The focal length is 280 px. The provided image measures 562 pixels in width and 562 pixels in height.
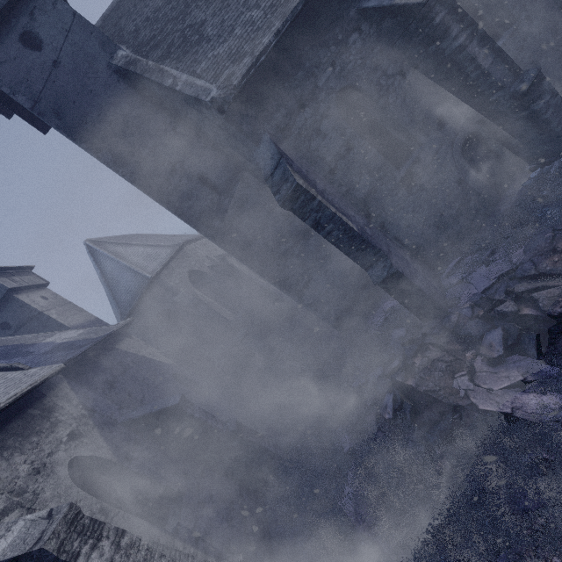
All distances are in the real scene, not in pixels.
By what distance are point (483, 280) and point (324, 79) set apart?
20.0 ft

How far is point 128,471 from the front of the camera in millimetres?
6711

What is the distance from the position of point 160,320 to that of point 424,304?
507 inches

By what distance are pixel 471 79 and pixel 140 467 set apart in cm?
1232

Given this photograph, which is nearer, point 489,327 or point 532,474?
point 532,474

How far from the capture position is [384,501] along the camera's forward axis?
5.13 metres

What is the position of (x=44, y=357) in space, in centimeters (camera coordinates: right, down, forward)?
(-788, 256, 936)

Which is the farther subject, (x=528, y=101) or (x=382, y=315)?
(x=382, y=315)

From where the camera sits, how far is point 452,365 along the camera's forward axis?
5391 mm

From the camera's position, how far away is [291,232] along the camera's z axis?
30.9ft

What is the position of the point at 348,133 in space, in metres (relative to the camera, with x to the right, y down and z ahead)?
(1.69, -3.71, 7.09)

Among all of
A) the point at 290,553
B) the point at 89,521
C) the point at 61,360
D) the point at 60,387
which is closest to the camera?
the point at 89,521

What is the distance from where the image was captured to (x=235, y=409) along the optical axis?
45.2 ft

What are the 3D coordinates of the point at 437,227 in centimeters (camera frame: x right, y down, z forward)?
(432, -146, 775)

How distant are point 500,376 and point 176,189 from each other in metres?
9.16

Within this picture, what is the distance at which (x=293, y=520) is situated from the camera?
269 inches

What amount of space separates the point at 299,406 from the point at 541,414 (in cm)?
723

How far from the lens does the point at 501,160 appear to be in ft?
26.1

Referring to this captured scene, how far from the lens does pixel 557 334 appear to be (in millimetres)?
4309

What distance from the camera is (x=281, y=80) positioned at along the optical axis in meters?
6.70

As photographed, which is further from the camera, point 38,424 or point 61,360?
point 61,360

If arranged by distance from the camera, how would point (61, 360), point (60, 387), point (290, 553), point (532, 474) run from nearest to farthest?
point (532, 474), point (290, 553), point (60, 387), point (61, 360)

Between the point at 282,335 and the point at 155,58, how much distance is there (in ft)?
40.8
